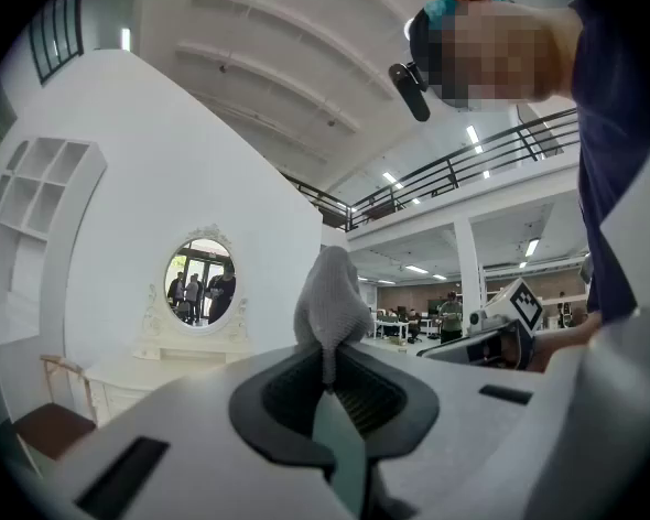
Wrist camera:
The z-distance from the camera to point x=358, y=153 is 4.3 meters.
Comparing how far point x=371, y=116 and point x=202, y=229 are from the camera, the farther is point x=371, y=116.
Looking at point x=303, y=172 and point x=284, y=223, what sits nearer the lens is point x=284, y=223.
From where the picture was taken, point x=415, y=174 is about 2.8 meters away.
